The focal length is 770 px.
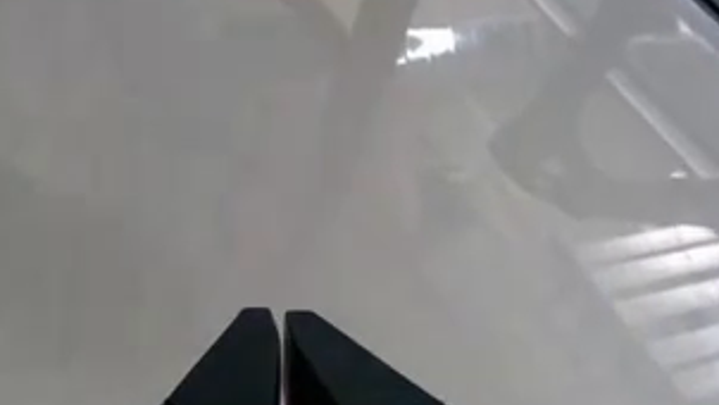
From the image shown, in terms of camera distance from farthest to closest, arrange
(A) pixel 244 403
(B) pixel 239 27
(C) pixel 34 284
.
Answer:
(B) pixel 239 27, (C) pixel 34 284, (A) pixel 244 403

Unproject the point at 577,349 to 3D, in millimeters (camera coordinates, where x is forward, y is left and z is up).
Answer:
(243, -62, -43)

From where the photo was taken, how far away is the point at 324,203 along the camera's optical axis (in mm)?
251

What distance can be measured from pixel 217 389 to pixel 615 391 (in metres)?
0.18

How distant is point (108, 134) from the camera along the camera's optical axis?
9.59 inches

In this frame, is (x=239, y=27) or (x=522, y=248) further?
(x=239, y=27)

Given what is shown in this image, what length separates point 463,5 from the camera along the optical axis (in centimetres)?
35.1

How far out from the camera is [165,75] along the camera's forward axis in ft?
0.89

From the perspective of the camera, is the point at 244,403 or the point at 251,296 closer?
the point at 244,403

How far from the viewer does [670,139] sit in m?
0.32

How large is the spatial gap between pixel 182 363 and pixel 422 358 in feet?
0.22

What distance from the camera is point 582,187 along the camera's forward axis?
291mm

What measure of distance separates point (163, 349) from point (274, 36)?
0.15 metres

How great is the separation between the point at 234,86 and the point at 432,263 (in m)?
0.09

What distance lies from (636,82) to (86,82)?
0.733ft

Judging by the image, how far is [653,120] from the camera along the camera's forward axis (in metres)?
0.33

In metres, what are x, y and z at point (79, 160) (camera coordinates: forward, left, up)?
(0.233, 0.088, 0.013)

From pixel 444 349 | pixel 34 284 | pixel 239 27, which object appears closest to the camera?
pixel 34 284

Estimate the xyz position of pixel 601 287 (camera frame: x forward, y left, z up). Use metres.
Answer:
(0.262, -0.074, -0.027)

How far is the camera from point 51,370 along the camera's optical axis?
0.19m

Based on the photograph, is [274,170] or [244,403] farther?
[274,170]

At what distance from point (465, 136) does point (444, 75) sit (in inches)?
1.34

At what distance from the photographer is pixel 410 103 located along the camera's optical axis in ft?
0.97
